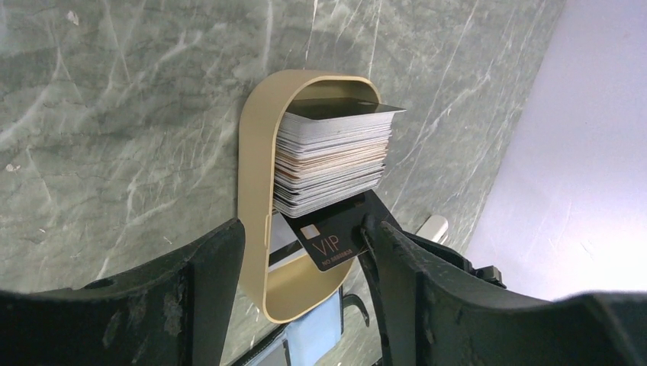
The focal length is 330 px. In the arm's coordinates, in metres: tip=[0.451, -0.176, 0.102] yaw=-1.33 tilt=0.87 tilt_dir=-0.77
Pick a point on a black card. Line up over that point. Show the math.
Black card: at (326, 229)
Where the gripper would land: (208, 163)
Offset right in the image ≈ 0.041 m
Offset up in the image ≈ -0.037 m
Image right, in the arm's axes = (cos(yaw), sin(yaw)) = (cos(-1.33), sin(-1.33)) = (0.238, -0.971)
Image up, in the arm's axes = (-sin(yaw), cos(yaw)) = (0.971, 0.238)
Move = offset right · image right + offset up · image up = 0.041 · (0.238, -0.971) + (-0.037) · (0.971, 0.238) = (-0.026, -0.049) m
New position = tip + move = (0.451, -0.176) + (-0.026, -0.049) = (0.425, -0.225) m
Distance to move = √((-0.026)² + (-0.049)²) = 0.055 m
Already lined up (within 0.02 m)? 0.055 ≥ 0.02, so no
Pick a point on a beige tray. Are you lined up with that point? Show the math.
Beige tray: at (286, 291)
Where the gripper would land: (208, 163)
Offset right in the image ≈ 0.044 m
Offset up in the image ≈ -0.129 m
Image right, in the arm's axes = (cos(yaw), sin(yaw)) = (cos(-1.33), sin(-1.33)) = (0.238, -0.971)
Image up, in the arm's axes = (-sin(yaw), cos(yaw)) = (0.971, 0.238)
Move = offset right · image right + offset up · image up = 0.044 · (0.238, -0.971) + (-0.129) · (0.971, 0.238) = (-0.115, -0.073) m
New position = tip + move = (0.451, -0.176) + (-0.115, -0.073) = (0.336, -0.249) m
Distance to move = √((-0.115)² + (-0.073)²) = 0.136 m
Lined up (within 0.02 m)? 0.136 ≥ 0.02, so no
